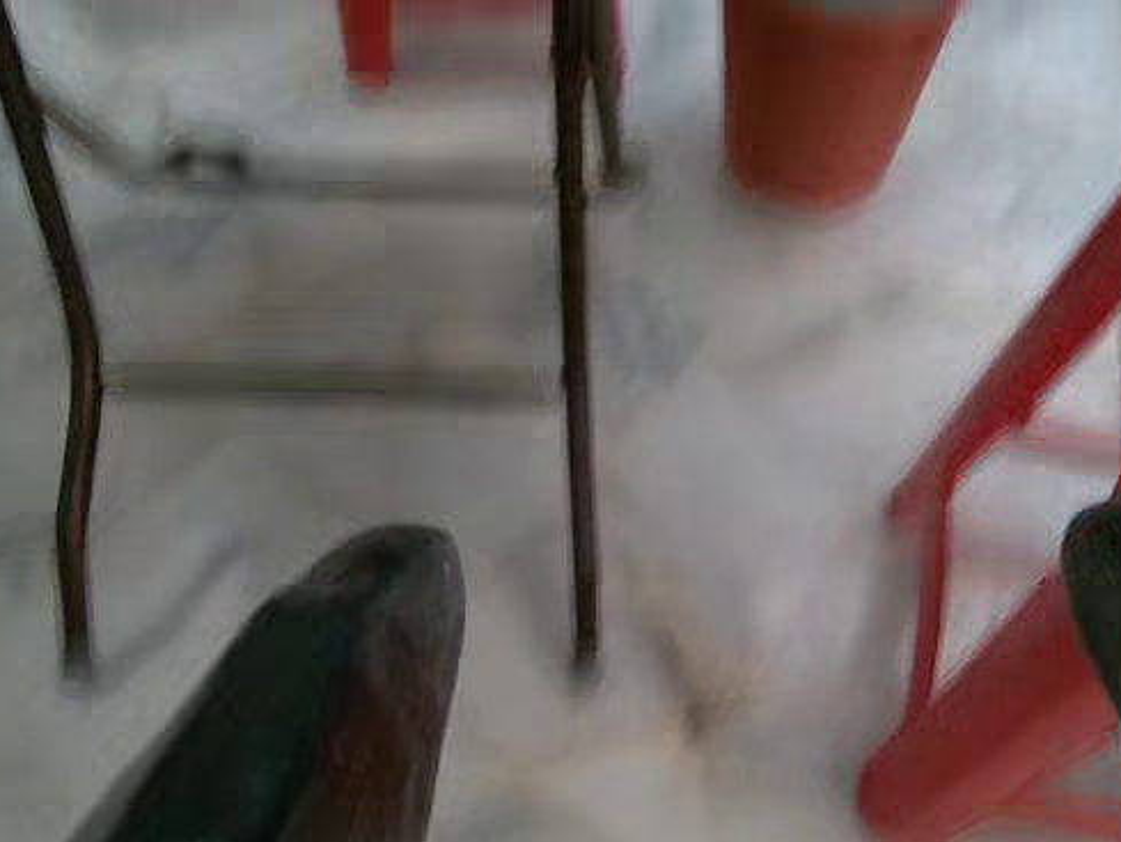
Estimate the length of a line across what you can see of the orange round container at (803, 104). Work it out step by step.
Actual span ≈ 19.9 cm
Edge pixels: (723, 104), (915, 104)
Span in the image = 915 − 723 = 192 px
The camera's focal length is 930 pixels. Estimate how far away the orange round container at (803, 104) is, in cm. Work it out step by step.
Distance from the camera = focal length × actual span ÷ span in the image = 930 × 19.9 ÷ 192 = 96.4 cm
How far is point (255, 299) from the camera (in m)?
0.922
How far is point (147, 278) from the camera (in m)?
0.932
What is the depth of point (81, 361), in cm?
73.0
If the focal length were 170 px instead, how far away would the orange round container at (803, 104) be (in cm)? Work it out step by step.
Distance from the camera = focal length × actual span ÷ span in the image = 170 × 19.9 ÷ 192 = 17.6 cm
